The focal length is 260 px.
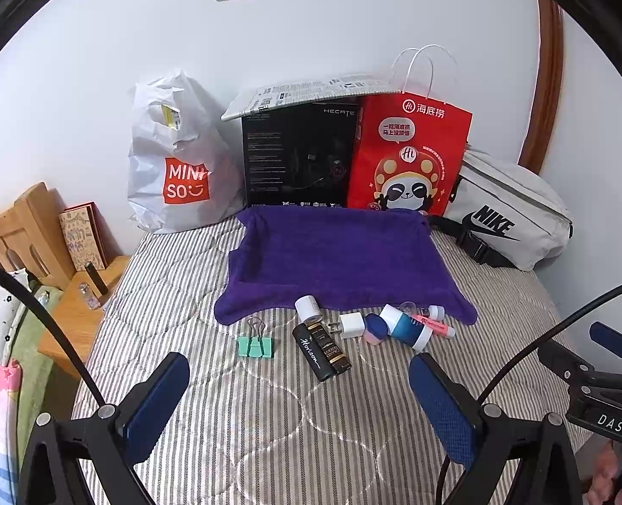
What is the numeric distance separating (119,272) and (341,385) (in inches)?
27.80

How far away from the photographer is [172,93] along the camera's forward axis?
0.903 ft

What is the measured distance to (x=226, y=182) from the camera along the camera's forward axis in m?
0.462

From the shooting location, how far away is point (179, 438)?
0.209m

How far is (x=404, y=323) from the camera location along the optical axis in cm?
31.4

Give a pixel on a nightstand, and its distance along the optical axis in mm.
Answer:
(78,316), 494 mm

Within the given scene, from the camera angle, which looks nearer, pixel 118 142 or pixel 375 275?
pixel 375 275

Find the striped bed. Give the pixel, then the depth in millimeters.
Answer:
[261, 432], 229 millimeters

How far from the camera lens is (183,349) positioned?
0.297m

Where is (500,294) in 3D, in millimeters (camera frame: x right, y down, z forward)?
(368, 70, 407)

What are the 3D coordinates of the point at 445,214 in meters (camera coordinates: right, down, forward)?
(0.315, -0.096, 0.559)

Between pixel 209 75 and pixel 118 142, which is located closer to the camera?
pixel 209 75

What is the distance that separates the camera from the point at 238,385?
270 millimetres

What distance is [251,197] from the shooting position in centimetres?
52.3

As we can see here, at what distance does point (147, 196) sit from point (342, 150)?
0.380 m

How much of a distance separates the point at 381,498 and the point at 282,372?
7.59 inches

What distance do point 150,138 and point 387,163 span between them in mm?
424

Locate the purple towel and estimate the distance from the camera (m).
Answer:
(337, 260), 0.439 m

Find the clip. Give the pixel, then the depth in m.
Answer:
(254, 345), 0.309 m

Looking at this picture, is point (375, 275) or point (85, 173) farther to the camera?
point (85, 173)

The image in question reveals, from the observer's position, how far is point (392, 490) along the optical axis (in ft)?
0.586
